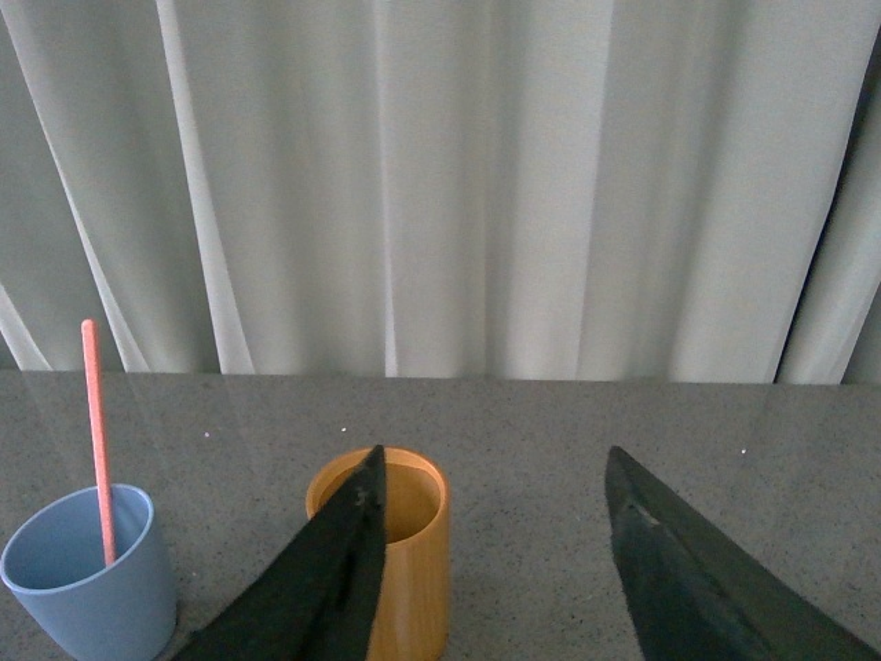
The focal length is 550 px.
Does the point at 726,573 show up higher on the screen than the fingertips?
No.
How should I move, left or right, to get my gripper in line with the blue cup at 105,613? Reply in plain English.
From what I can see, left.
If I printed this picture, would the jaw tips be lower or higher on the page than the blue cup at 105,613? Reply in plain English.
In the picture, the jaw tips appear higher than the blue cup at 105,613.
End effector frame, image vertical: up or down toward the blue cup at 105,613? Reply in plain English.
Down.
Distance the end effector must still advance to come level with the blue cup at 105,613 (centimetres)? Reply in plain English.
Roughly 11.2 centimeters.
